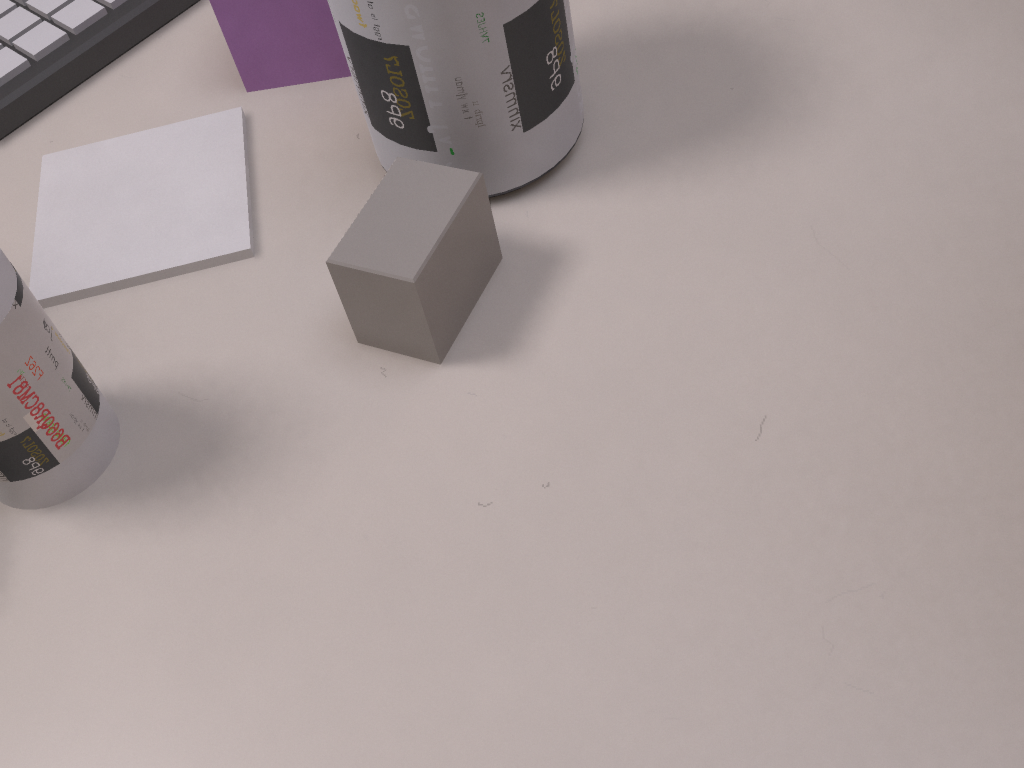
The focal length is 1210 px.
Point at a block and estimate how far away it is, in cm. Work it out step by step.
Position in the image: (417, 259)
Opposite edges: (365, 344), (466, 170)
Span in pixels = sqrt((466 - 365)^2 + (344 - 170)^2) = 201 px
True span: about 6.1 cm
Depth = focal length * true span / span in pixels = 1210 * 6.1 / 201 = 36.7 cm
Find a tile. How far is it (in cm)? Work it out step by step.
Position in the image: (142, 208)
Opposite edges: (35, 233), (249, 181)
Span in pixels = sqrt((249 - 35)^2 + (233 - 181)^2) = 220 px
True span: about 7.7 cm
Depth = focal length * true span / span in pixels = 1210 * 7.7 / 220 = 42.4 cm
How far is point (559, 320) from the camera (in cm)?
36.8
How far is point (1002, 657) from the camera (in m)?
0.28
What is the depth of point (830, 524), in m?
0.31
